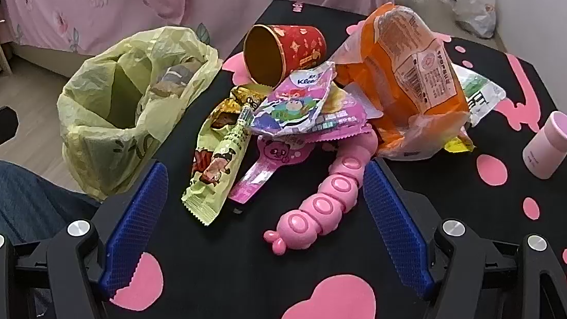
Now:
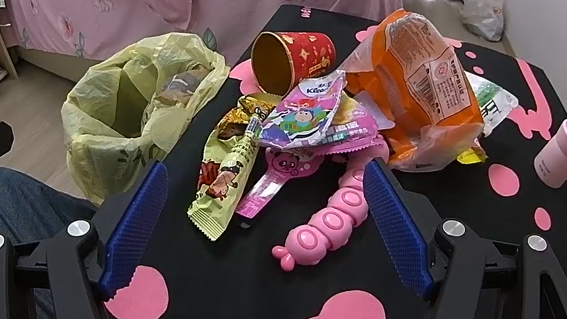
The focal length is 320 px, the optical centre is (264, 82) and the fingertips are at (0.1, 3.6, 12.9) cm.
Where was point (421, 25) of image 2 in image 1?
[409, 17]
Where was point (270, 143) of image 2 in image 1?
[261, 131]
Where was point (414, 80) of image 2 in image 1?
[402, 71]
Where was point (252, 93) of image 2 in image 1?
[244, 84]
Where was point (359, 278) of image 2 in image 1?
[349, 263]
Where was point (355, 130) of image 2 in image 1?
[344, 118]
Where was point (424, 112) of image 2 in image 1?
[412, 102]
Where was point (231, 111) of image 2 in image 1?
[223, 101]
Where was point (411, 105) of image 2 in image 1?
[399, 95]
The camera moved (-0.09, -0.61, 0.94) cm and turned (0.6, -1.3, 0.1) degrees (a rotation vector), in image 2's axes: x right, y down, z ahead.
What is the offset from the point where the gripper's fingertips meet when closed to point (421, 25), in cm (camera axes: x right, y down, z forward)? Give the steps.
In image 1: (409, 17)
Lens distortion: too large to triangulate
Estimated depth ≈ 25.5 cm
Right of the camera ≈ 13.9 cm
Down from the camera ≈ -5.0 cm
Offset = (right, down, depth) - fingertips = (13.9, -5.0, 25.5) - (0.1, 3.6, 12.9) = (13.8, -8.6, 12.6) cm
Between the fingers? no
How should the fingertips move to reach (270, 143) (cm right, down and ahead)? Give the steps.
In image 1: (261, 131)
Lens distortion: small
With the camera's turn undone = (261, 131) rotated by (-0.6, 1.3, -0.1) degrees = (268, 134)
Shift in y = 134 - 143 = -9 px, too small to triangulate
Estimated depth ≈ 25.2 cm
Right of the camera = (x - centre x) * depth / focal length = (270 - 264) * 25.2 / 320 = 0.5 cm
Down from the camera = (y - centre y) * depth / focal length = (143 - 82) * 25.2 / 320 = 4.8 cm
Offset = (right, down, depth) - fingertips = (0.5, 4.8, 25.2) - (0.1, 3.6, 12.9) = (0.4, 1.2, 12.3) cm
Between the fingers? no
